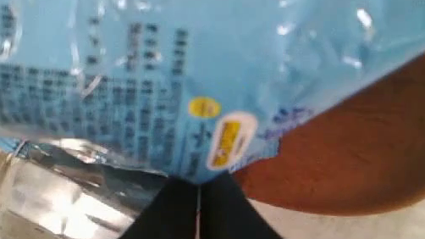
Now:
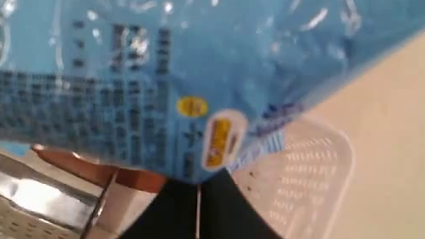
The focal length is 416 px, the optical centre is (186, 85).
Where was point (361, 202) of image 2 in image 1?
out of view
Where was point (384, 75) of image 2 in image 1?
out of view
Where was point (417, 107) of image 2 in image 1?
out of view
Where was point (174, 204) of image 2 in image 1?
on the gripper
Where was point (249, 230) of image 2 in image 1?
on the gripper
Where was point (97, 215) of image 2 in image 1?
hidden
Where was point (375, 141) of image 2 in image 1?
out of view
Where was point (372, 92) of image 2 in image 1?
out of view
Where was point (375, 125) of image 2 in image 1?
out of view
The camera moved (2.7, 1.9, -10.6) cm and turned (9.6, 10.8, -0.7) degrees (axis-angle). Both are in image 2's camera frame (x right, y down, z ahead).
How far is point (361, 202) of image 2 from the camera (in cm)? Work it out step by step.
Same point in image 1: out of view, so can't triangulate
Depth ≈ 32.7 cm
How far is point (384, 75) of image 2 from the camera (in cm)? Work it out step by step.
Same point in image 1: out of view, so can't triangulate
Depth ≈ 34.5 cm
